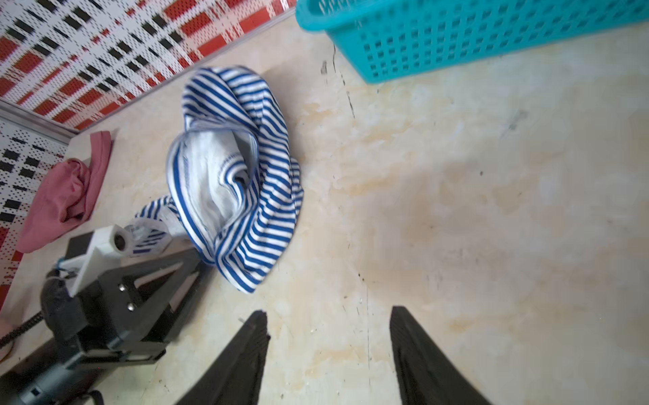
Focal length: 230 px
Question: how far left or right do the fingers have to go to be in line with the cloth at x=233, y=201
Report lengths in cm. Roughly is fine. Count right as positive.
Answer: -9

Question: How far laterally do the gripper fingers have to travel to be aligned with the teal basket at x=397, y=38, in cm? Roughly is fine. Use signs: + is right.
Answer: 6

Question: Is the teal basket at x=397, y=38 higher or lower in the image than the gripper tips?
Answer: Higher

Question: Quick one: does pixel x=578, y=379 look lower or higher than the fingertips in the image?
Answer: Lower

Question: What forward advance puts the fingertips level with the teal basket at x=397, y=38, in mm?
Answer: 187

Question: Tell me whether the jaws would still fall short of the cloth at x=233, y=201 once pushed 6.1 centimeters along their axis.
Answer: Yes

